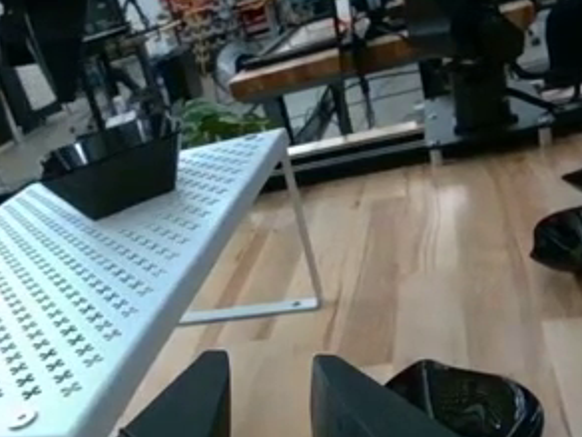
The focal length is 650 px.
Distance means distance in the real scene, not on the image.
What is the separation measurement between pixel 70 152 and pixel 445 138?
0.438 meters

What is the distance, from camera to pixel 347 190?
0.693 metres

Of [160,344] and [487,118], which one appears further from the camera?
[487,118]

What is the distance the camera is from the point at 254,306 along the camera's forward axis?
506mm

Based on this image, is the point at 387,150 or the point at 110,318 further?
the point at 387,150

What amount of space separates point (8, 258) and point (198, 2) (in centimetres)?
348.7

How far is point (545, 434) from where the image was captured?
317 millimetres

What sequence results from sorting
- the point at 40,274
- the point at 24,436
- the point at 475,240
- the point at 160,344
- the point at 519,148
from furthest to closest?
the point at 519,148, the point at 475,240, the point at 40,274, the point at 160,344, the point at 24,436

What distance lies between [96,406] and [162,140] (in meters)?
0.207

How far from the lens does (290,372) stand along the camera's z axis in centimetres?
41.4

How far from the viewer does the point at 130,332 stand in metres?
0.246

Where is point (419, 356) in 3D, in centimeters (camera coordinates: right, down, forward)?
(7.7, 8.4, 39.6)

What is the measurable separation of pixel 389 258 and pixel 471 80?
0.901 ft

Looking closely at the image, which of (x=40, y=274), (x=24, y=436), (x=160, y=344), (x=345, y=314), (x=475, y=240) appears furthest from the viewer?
(x=475, y=240)

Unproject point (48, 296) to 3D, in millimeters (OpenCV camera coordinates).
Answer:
(-116, 37, 297)

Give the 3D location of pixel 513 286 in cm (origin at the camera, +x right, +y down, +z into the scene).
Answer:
(14.6, 4.6, 44.3)

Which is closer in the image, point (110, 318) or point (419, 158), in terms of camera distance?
point (110, 318)

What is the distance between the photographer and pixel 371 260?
53.1cm

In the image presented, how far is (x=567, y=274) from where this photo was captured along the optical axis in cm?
44.2

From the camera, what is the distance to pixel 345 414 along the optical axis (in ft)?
0.279

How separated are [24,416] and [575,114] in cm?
63.9

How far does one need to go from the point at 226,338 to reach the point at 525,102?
0.479 m

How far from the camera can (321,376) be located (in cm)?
9.7
